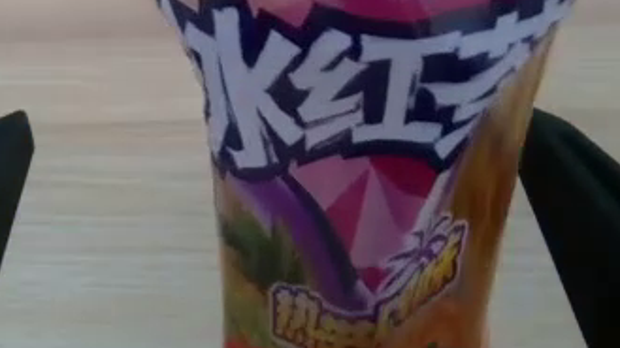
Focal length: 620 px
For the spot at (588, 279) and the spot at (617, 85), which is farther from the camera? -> The spot at (617, 85) is the farther one.
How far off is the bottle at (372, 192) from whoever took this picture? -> 8.3 centimetres from the camera.
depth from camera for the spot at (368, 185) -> Roughly 8.2 centimetres from the viewpoint.
